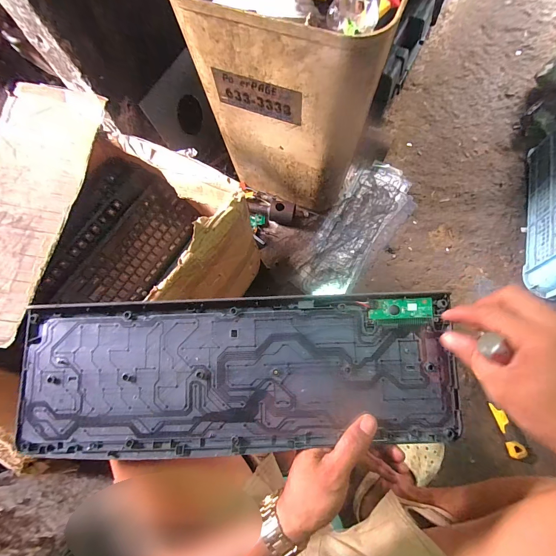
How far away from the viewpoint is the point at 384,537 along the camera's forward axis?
394 millimetres

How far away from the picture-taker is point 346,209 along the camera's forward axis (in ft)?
2.970

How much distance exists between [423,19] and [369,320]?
1.088 m

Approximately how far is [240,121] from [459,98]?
79.3cm

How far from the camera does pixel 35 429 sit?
1.009 feet

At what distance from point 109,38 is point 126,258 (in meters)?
0.429

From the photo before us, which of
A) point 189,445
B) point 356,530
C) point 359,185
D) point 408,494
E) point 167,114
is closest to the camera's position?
point 189,445

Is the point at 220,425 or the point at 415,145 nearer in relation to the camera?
the point at 220,425

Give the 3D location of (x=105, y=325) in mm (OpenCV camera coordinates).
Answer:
(-179, 50, 326)

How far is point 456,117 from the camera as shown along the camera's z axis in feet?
3.232

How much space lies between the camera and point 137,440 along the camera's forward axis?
0.301 m

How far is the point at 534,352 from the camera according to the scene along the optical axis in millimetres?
212

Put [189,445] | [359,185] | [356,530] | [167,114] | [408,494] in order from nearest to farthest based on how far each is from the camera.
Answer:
[189,445] < [356,530] < [408,494] < [167,114] < [359,185]

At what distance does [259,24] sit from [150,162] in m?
0.287

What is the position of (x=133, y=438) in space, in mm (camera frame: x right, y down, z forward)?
(-142, 159, 302)

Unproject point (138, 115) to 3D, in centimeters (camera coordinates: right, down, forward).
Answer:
(-32.9, -38.1, 75.4)

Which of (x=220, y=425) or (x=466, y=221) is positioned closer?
(x=220, y=425)

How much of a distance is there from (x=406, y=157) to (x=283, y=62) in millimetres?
598

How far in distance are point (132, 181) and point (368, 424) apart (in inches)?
24.12

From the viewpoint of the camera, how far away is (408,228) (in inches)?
34.98

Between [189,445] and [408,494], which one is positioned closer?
[189,445]

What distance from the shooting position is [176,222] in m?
0.684

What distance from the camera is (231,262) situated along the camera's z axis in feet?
1.899
